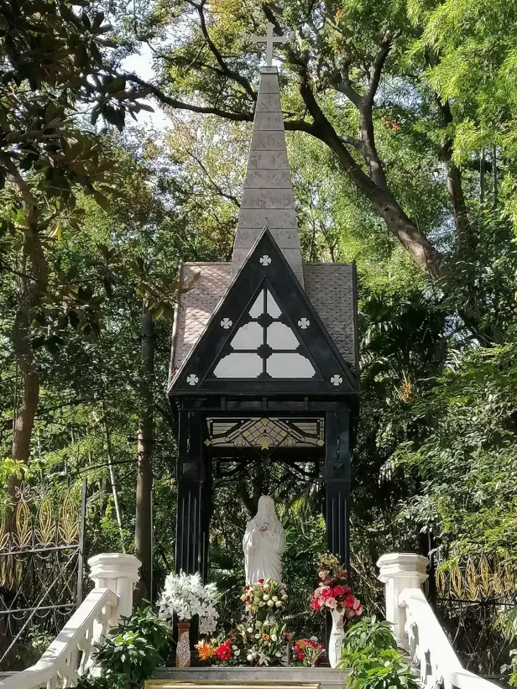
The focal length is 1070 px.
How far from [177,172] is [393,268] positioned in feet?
16.5

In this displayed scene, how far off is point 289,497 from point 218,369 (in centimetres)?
906

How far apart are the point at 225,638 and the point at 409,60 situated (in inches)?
406

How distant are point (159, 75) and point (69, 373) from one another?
6684 mm

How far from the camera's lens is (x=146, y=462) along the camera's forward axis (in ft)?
64.9

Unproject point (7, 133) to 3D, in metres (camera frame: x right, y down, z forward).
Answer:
(-1.15, -0.96, 4.87)

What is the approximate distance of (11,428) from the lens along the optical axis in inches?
883

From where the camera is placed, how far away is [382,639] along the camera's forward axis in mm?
8685

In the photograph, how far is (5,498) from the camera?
13.9m

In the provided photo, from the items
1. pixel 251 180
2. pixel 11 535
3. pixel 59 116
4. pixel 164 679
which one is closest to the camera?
pixel 59 116

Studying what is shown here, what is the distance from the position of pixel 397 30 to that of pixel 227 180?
6.17 m

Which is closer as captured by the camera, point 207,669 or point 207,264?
point 207,669

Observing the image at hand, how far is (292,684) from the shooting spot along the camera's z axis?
28.1ft

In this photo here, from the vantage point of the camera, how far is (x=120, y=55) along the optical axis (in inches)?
818

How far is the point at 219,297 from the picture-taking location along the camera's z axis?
1241 cm

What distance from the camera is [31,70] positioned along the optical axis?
4.74 m

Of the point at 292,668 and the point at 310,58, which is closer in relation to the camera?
the point at 292,668

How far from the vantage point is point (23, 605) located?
1368 centimetres

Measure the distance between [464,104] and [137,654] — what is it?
10910 millimetres

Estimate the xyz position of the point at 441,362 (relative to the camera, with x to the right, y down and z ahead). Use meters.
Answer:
(3.05, 0.31, 17.79)

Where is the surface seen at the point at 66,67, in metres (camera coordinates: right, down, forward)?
(-0.96, -1.39, 5.33)

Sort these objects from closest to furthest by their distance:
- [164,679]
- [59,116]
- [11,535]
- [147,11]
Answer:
[59,116], [164,679], [11,535], [147,11]

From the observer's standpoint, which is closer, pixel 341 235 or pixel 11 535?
pixel 11 535
